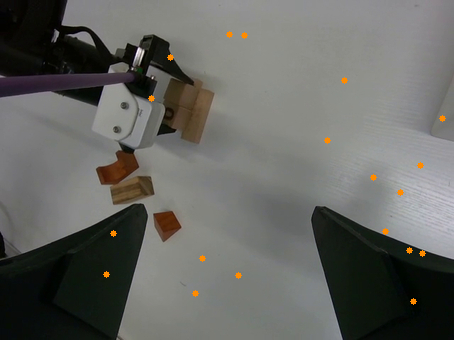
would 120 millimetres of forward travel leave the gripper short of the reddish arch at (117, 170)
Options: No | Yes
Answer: Yes
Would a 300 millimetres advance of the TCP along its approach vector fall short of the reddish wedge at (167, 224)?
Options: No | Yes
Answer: No
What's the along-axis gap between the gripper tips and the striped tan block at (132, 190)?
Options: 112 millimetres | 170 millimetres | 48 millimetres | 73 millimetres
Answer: 170 millimetres
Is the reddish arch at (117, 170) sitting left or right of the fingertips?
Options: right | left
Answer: left
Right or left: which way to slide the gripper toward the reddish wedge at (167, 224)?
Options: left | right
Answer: left
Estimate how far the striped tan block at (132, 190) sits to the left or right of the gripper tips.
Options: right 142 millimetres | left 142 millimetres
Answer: left 142 millimetres
